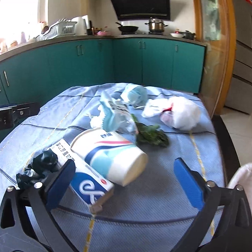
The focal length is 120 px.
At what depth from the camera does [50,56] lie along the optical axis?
0.603 metres

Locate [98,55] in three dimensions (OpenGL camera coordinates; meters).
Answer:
(-0.315, 0.813, -1.177)

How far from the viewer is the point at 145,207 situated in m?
0.124

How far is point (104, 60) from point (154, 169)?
1.493m

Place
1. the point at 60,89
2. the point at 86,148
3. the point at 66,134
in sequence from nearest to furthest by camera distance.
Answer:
the point at 86,148 < the point at 66,134 < the point at 60,89

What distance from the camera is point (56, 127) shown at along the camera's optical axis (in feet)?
0.857

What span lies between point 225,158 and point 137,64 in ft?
4.976

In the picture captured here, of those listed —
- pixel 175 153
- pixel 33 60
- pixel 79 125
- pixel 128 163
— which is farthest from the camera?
pixel 33 60

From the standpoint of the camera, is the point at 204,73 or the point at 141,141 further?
the point at 204,73

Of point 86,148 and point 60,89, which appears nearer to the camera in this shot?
point 86,148

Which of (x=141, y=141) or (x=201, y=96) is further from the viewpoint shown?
(x=201, y=96)

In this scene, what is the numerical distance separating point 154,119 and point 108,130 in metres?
0.145

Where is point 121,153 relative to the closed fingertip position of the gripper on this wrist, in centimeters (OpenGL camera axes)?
(-0.6, 0.4, -0.7)

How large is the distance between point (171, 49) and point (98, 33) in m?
0.966

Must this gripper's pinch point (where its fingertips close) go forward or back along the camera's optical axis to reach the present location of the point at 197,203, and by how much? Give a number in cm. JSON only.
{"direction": "back", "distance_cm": 7.1}

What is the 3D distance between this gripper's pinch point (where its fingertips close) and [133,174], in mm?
22

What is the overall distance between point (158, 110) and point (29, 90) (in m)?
0.742

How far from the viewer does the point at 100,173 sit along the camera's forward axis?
13.8cm

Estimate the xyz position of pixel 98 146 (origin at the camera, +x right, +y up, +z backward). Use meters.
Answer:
(-0.036, -0.026, -0.150)

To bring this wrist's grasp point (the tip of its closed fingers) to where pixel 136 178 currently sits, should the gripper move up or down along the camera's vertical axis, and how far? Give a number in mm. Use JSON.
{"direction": "down", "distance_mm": 39}

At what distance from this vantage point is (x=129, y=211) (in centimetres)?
12.1

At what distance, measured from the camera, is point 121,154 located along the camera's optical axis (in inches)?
5.33

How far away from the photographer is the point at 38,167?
4.75 inches

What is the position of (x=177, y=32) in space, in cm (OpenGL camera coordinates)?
(80.2, 146.7, -130.9)

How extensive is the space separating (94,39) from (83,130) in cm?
125.6

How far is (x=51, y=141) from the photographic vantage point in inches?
8.62

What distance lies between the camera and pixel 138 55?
55.71 inches
